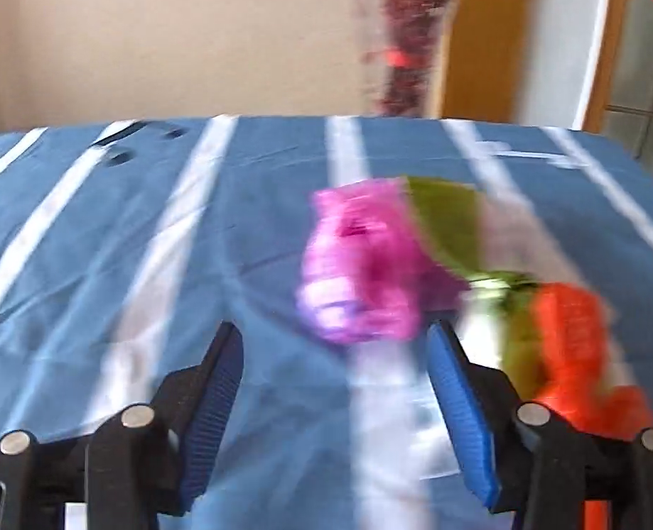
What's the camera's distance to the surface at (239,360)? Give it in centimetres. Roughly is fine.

12 cm from the camera.

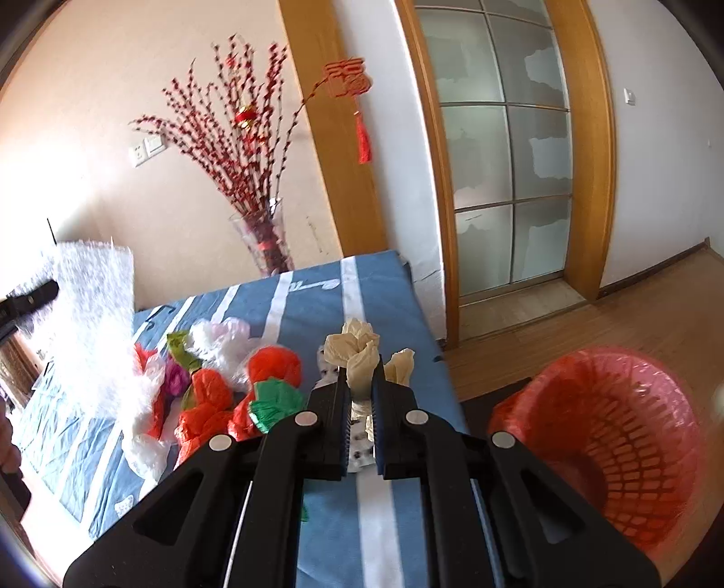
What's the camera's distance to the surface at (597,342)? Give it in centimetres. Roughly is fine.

103 cm from the camera.

